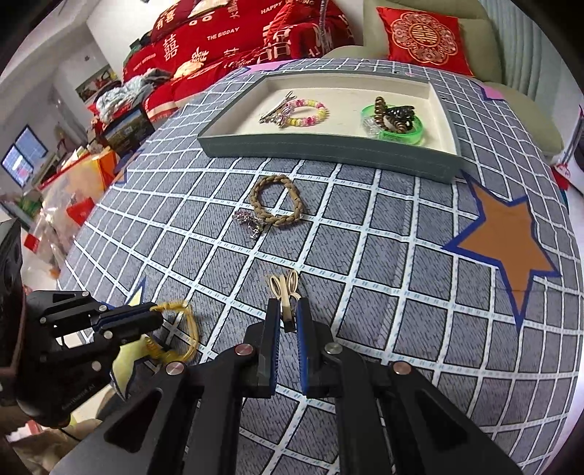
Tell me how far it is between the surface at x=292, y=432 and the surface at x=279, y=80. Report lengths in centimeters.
About 47 centimeters.
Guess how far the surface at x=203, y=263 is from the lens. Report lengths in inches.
About 7 inches.
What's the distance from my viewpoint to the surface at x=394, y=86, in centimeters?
About 25 centimeters.
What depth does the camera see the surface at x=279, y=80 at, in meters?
About 0.32 meters.
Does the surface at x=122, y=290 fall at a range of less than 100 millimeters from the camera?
No.
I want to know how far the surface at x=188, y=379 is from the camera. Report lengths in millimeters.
About 66 millimeters.
